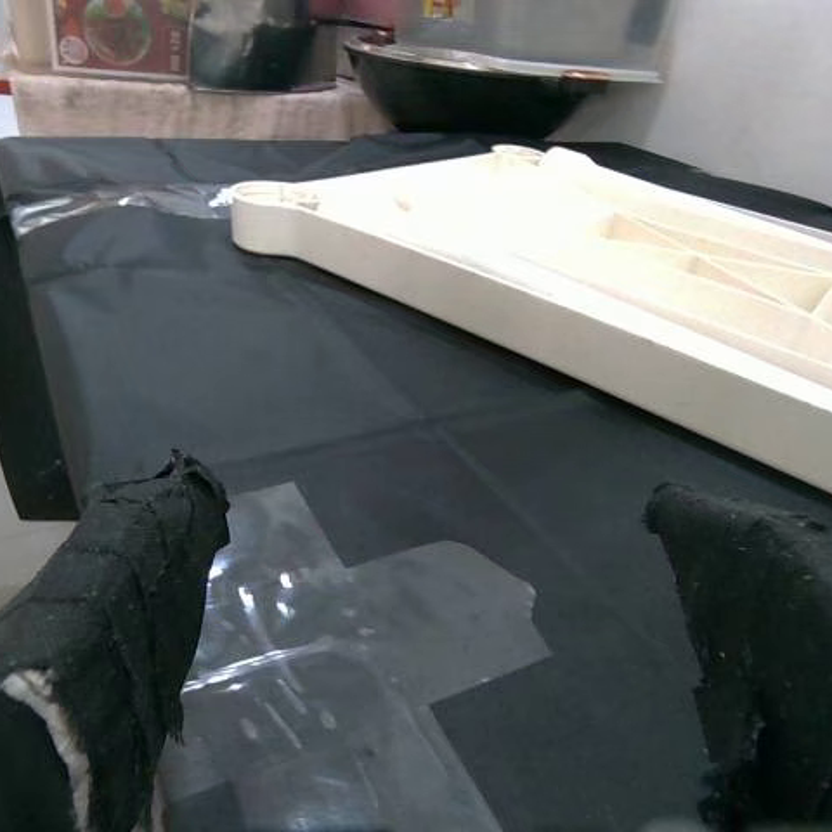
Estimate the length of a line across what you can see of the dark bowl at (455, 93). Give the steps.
Real span ~ 26.5 cm
Opposite edges: (362, 82), (575, 108)
Apparent span = sqrt((575 - 362)**2 + (108 - 82)**2) = 215 px
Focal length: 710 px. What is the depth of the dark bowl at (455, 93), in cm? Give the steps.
Depth = focal length * real span / apparent span = 710 * 26.5 / 215 = 87.5 cm
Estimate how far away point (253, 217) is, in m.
0.448
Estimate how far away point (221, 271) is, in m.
0.423
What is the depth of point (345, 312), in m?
0.395
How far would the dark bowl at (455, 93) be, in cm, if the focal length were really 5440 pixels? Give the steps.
Depth = focal length * real span / apparent span = 5440 * 26.5 / 215 = 670.5 cm
